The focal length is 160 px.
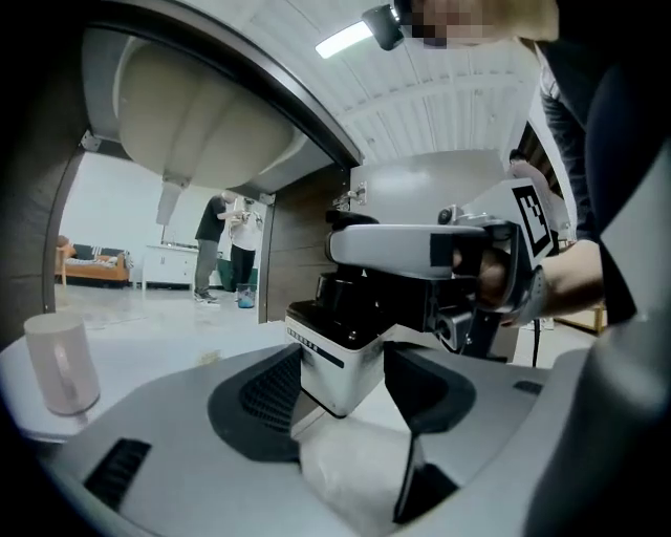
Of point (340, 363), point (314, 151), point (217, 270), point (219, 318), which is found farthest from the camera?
point (217, 270)

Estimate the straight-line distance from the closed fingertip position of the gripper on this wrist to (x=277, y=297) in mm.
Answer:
509

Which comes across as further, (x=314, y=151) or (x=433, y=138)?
(x=433, y=138)

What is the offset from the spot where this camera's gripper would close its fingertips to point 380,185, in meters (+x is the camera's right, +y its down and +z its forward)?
(0.091, -0.250, 0.236)

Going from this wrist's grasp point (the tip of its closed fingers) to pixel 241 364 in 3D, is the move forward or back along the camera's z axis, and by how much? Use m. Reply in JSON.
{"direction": "back", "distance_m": 0.051}

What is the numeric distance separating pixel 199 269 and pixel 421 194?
239.6 cm

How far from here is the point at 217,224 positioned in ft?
5.750

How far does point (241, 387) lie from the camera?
0.145ft

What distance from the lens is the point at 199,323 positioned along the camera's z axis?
0.935 meters

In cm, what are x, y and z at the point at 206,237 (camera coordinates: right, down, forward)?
(-168.9, -39.0, 166.9)

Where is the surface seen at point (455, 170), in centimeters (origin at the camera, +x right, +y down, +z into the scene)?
(24.5, -20.5, 25.7)

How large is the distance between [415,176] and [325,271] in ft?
1.066

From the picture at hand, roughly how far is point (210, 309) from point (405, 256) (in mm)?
1912

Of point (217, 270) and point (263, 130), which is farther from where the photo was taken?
point (217, 270)

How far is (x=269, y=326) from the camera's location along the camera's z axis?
1.542 ft

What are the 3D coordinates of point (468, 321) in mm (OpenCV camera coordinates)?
(97, 40, 96)

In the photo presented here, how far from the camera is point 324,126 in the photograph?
26.5cm

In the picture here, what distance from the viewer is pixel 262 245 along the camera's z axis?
2.088 ft

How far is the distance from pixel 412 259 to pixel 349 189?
396mm

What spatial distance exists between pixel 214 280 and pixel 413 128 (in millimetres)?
4966

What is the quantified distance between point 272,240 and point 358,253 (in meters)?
0.594

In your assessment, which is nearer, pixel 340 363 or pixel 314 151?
pixel 340 363

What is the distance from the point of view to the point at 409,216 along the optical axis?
12.14 inches

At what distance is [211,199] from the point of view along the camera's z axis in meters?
1.676

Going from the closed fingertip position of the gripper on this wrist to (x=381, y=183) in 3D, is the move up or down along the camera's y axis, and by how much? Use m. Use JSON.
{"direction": "up", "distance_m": 0.256}

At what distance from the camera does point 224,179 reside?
33.8 cm

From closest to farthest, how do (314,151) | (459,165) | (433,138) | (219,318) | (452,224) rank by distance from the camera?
(452,224), (459,165), (314,151), (219,318), (433,138)
